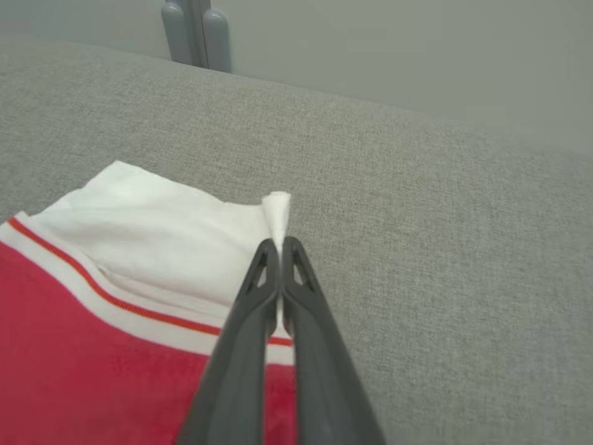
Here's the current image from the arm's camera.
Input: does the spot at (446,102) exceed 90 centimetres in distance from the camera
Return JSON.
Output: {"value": false}
